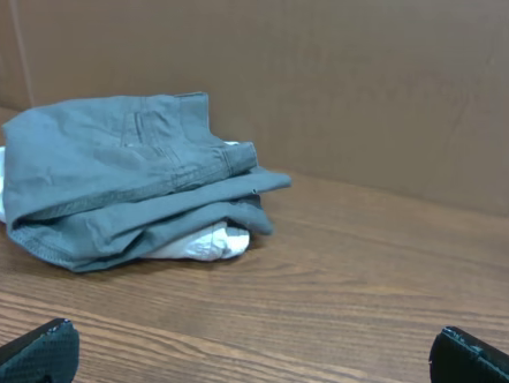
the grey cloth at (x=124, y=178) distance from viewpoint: 36.5 cm
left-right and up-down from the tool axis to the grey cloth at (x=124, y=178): 13.0 cm to the left / 6.1 cm down
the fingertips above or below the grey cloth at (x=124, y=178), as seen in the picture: below
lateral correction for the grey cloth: 13.0 cm to the left
